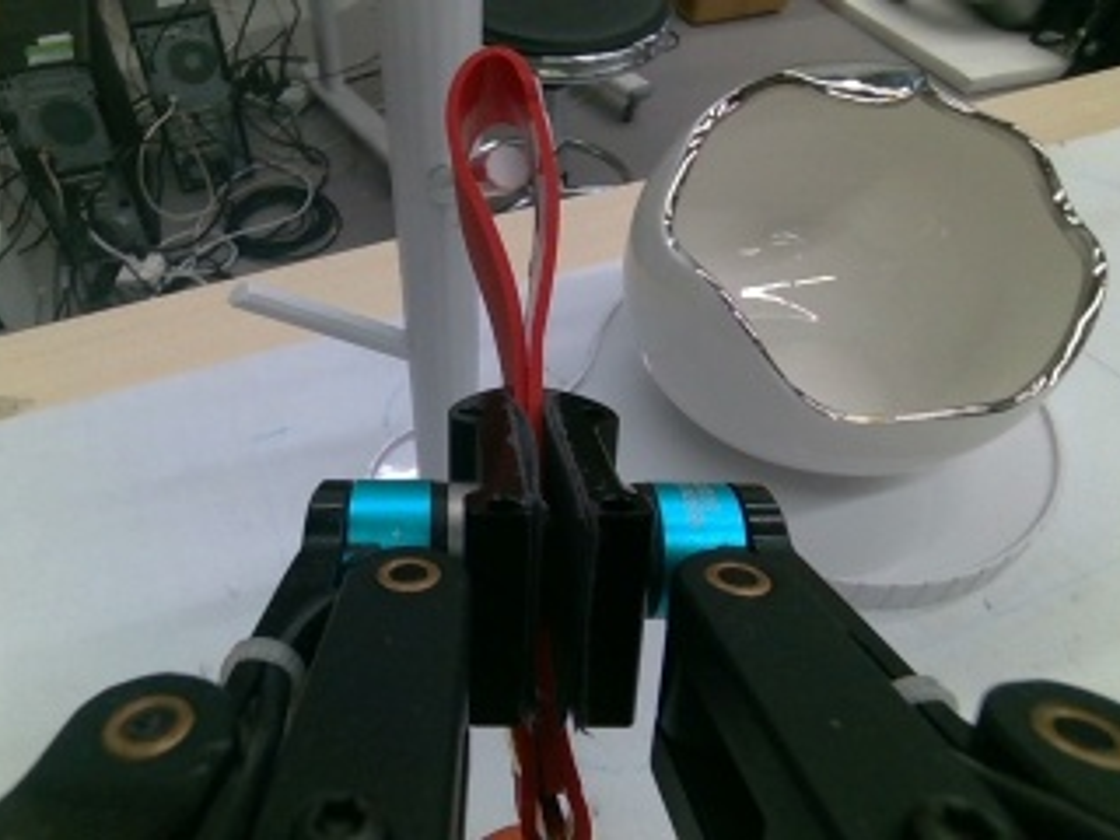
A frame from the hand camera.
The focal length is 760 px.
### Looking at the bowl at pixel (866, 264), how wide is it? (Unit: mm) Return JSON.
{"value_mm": 126}

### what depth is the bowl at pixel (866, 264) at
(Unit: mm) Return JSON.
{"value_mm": 280}

